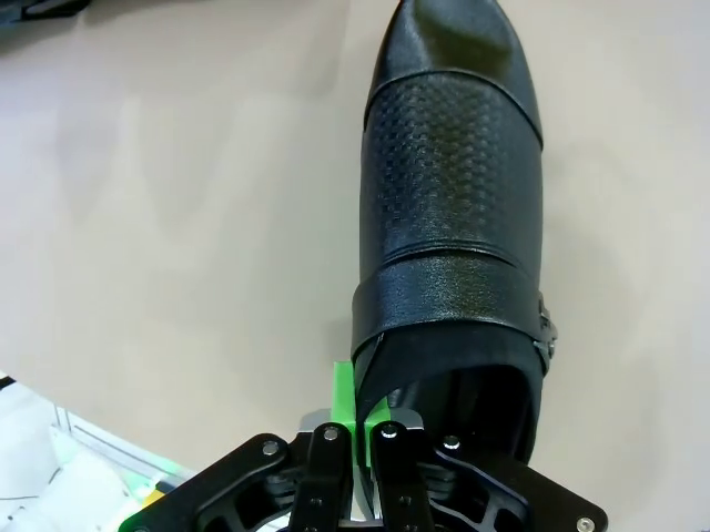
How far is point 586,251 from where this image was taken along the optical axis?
19.6 centimetres

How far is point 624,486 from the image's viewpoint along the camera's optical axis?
0.21 meters

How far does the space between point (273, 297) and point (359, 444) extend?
140 millimetres

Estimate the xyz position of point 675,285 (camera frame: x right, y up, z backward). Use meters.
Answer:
(0.190, -0.008, -0.186)

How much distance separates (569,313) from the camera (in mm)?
204

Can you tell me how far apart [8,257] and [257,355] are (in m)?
0.29

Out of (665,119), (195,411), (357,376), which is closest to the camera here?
(357,376)

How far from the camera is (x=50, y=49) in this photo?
0.24 meters

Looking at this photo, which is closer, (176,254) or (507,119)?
(507,119)

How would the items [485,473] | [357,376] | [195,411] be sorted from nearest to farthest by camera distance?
[485,473] < [357,376] < [195,411]

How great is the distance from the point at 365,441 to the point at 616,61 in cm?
22.9

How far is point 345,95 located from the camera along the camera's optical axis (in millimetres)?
206

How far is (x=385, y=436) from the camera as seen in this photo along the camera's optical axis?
104 millimetres

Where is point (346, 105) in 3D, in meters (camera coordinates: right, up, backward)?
(-0.004, 0.090, -0.207)

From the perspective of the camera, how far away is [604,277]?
7.71 inches

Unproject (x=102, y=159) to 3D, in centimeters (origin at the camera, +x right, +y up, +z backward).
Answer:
(-18.2, 8.2, -24.4)

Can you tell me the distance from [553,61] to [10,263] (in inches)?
18.37

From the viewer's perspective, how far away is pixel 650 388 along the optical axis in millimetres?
200

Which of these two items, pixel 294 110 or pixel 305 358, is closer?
pixel 294 110

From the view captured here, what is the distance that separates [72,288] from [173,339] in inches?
4.33

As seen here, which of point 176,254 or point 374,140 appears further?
point 176,254

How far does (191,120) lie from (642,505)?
1.389 ft

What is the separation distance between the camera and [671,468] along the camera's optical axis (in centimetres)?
20.4
